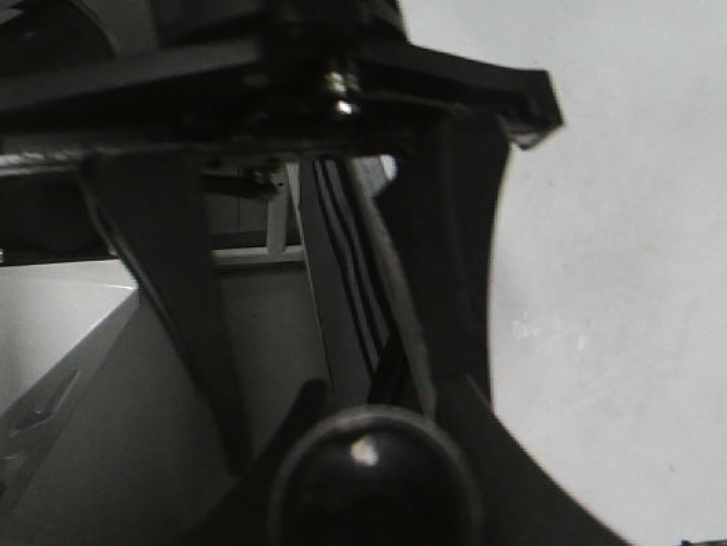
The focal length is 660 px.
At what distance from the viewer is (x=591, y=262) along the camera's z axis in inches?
12.01

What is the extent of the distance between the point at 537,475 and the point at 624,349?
219 millimetres

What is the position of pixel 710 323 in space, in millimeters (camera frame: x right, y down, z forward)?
(140, 20, 266)

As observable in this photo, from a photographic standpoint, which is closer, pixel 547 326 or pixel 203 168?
pixel 203 168

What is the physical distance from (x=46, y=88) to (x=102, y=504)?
1009 mm

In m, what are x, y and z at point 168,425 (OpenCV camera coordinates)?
(-0.323, 0.251, 1.125)

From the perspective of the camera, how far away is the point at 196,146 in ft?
0.50

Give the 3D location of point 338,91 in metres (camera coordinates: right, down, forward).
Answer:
(-0.006, -0.044, 0.160)

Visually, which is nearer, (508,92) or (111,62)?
(111,62)

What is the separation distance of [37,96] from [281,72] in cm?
5.1

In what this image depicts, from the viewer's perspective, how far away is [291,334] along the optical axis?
4.365 feet

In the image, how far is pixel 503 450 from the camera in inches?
3.46

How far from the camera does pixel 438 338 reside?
167 millimetres

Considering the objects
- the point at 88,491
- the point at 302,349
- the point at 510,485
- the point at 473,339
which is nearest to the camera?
the point at 510,485

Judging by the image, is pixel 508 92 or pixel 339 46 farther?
pixel 508 92

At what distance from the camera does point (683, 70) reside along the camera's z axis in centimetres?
31.8

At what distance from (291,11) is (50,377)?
38.1cm

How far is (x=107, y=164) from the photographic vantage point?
14.8 centimetres

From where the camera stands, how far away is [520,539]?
0.223 ft

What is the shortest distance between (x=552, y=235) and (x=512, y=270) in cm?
2.6

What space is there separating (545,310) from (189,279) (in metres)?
0.20

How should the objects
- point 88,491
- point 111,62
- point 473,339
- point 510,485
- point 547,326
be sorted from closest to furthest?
point 510,485
point 111,62
point 473,339
point 547,326
point 88,491

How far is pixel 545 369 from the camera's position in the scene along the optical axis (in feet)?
0.97
